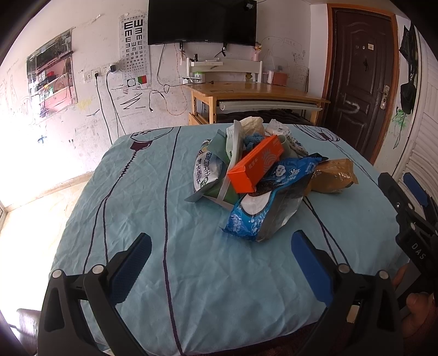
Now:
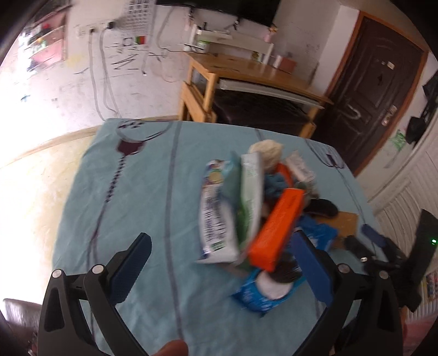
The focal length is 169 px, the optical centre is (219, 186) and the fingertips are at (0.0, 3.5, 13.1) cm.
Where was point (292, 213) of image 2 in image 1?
[264, 146]
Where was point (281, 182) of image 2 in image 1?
[258, 136]
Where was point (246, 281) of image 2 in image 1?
[233, 209]
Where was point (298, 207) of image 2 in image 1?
[271, 144]
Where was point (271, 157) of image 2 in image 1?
[252, 128]
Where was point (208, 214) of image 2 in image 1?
[198, 167]
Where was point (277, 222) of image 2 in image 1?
[252, 153]
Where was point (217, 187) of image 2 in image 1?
[207, 152]
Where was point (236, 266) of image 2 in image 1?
[224, 200]
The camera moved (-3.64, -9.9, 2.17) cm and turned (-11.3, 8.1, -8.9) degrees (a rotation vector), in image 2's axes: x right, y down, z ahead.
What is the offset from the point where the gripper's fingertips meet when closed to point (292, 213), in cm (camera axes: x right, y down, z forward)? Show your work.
Match in image 1: (264, 146)
Lens distortion: small
Without the rotation = (264, 146) rotated by (11.3, -8.1, 8.9) degrees = (250, 117)
Shift in y = 117 - 213 = -96 px
Pixels from centre = 117 - 186 = -69 px
Depth = (focal length * move down - pixels from centre * move ahead) / shift = (169 * (-9.9) - (-69) * 2.17) / (-96) = (-1673.1 - (-149.73)) / (-96) = -1523.37 / (-96) = 15.9 cm
Right of the camera: about 7.4 cm
Down from the camera: about 2.7 cm
Offset = (right, down, depth) - fingertips = (7.4, 2.7, 15.9) - (0.0, 3.5, 13.1) = (7.4, -0.8, 2.8) cm
Would the fingertips close on that exact spot? no
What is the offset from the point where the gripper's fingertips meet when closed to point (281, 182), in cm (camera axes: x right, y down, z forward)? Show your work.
Match in image 1: (258, 136)
Lens distortion: small
Without the rotation = (258, 136) rotated by (11.3, -8.1, 8.9) degrees = (246, 104)
Shift in y = 104 - 182 = -78 px
Pixels from centre = 104 - 186 = -82 px
Depth = (focal length * move down - pixels from centre * move ahead) / shift = (169 * (-9.9) - (-82) * 2.17) / (-78) = (-1673.1 - (-177.94)) / (-78) = -1495.16 / (-78) = 19.2 cm
Right of the camera: about 7.3 cm
Down from the camera: about -0.5 cm
Offset = (right, down, depth) - fingertips = (7.3, -0.5, 19.2) - (0.0, 3.5, 13.1) = (7.3, -4.0, 6.1) cm
Would the fingertips close on that exact spot? no
